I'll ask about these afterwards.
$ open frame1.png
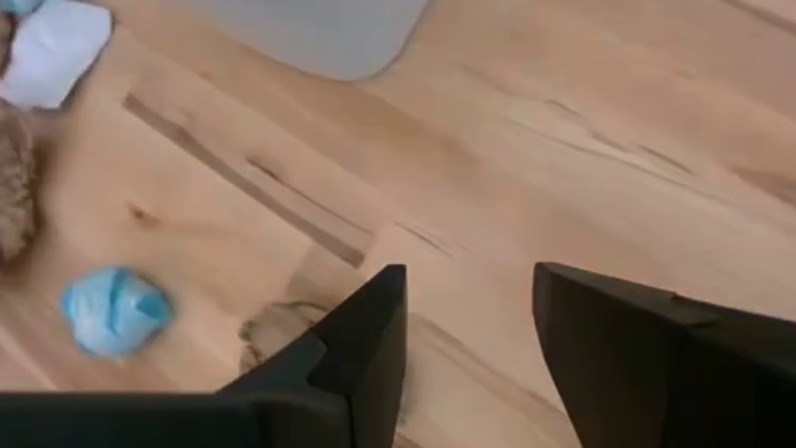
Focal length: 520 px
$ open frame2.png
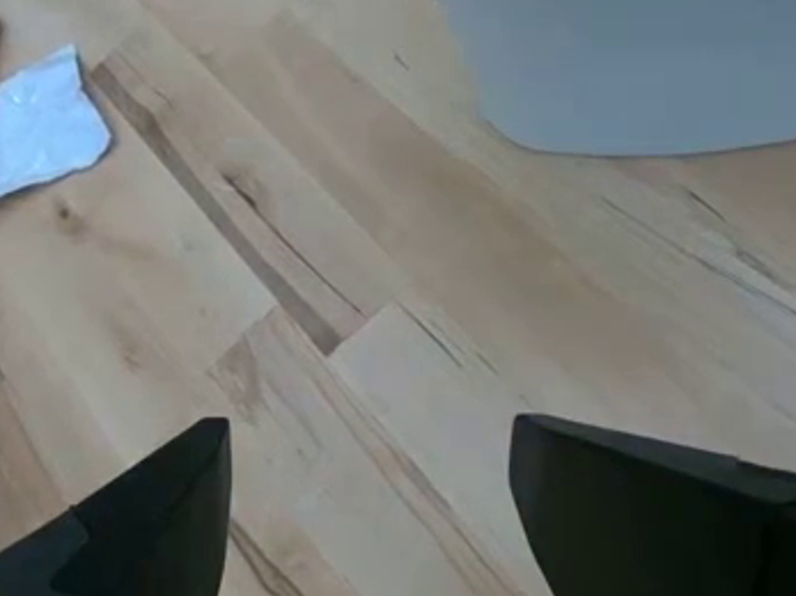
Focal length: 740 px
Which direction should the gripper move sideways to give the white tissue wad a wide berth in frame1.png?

right

